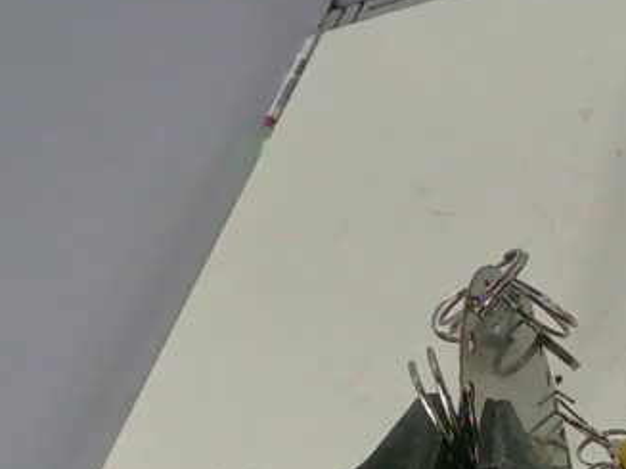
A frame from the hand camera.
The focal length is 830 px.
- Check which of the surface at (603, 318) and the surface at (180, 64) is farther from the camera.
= surface at (180, 64)
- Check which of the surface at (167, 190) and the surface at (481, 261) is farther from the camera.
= surface at (167, 190)
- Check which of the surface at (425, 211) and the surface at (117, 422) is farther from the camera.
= surface at (117, 422)
